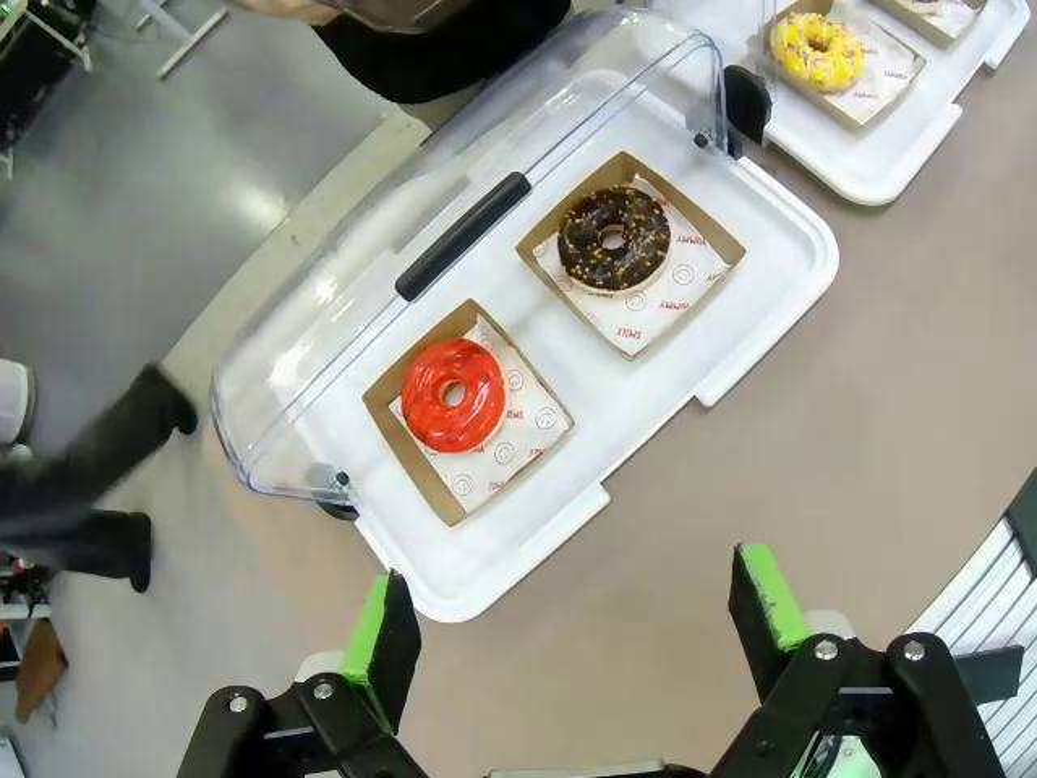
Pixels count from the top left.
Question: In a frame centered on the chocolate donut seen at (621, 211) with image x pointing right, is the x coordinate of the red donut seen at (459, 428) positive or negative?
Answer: negative

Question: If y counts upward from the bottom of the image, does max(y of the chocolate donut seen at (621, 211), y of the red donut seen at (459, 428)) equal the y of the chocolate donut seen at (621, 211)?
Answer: yes

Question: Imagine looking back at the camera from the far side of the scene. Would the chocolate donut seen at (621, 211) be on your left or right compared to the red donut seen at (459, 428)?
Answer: left

